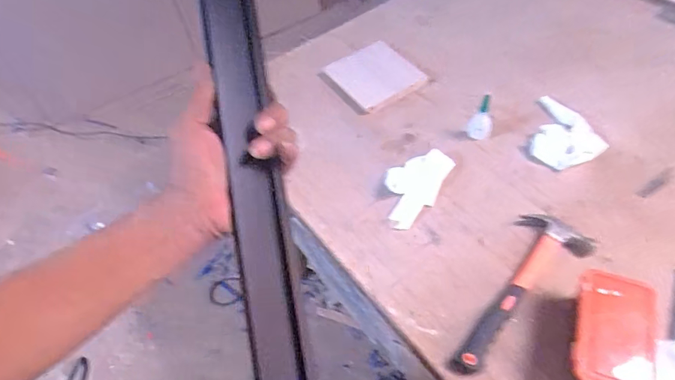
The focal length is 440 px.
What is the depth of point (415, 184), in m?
0.708
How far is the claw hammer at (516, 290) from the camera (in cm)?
58.4
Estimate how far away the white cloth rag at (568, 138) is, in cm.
75.0
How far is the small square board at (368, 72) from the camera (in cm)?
87.4
